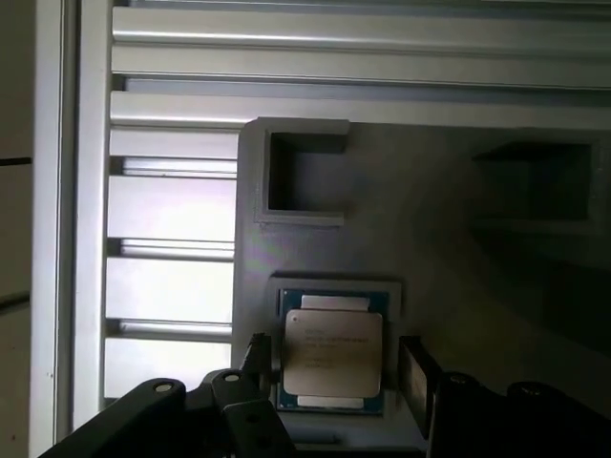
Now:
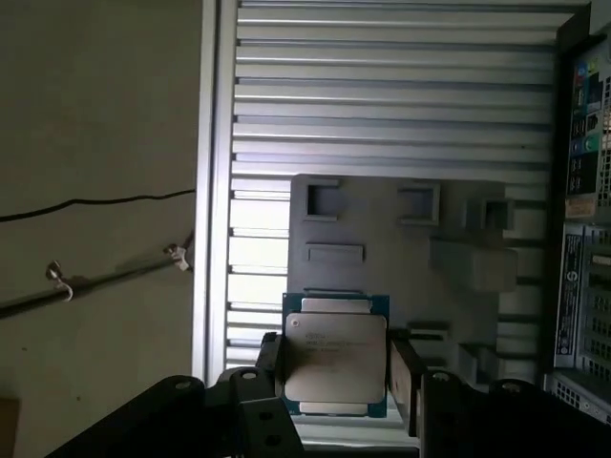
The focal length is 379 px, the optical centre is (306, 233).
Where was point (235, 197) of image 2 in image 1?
[120, 173]
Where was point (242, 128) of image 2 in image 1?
[133, 19]
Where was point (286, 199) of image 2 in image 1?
[227, 174]
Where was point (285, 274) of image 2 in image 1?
[229, 335]
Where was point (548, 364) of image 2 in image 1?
out of view
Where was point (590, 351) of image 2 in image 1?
out of view
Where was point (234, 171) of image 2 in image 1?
[115, 113]
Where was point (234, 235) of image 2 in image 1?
[118, 251]
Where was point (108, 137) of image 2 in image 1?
hidden
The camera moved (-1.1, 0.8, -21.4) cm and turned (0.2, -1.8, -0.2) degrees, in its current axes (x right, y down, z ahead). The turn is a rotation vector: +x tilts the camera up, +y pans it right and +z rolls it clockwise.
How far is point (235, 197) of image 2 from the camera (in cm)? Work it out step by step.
Same point in image 1: (120, 173)
Lens distortion: small
Without the rotation = (120, 173) rotated by (-0.2, 1.8, 0.2) degrees = (135, 175)
Parallax in x = 135 − 235 = -100 px
Pixels from centre = 135 − 306 = -171 px
Depth = (focal length × move right − pixels from centre × move ahead) / parallax = (379 × (-1.1) − (-171) × (-21.4)) / (-100) = (-416.9 − 3659.4) / (-100) = -4076.3 / (-100) = 40.8 cm
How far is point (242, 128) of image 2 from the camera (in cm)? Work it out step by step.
Same point in image 1: (133, 19)
Lens distortion: small
Without the rotation = (133, 19) rotated by (-0.2, 1.8, 0.2) degrees = (148, 23)
Parallax in y = 23 − 128 = -105 px
Pixels from centre = 23 − 233 = -210 px
Depth = (focal length × move down − pixels from centre × move ahead) / parallax = (379 × 0.8 − (-210) × (-21.4)) / (-105) = (303.2 − 4494) / (-105) = -4190.8 / (-105) = 39.9 cm
